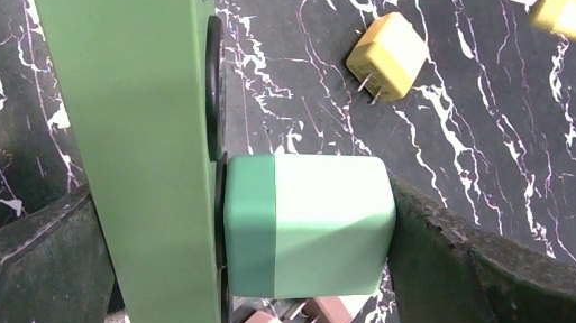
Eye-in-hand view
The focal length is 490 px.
Query: quick one: does the green plug move right or left to get to the green socket strip?
Result: left
Query: Considering only the vertical axis of the image, is the green socket strip down or up from the green plug?
Result: up
Query: Is the green plug too wide to fit between the fingers when they open to 1 in? Return a boolean.
Result: true
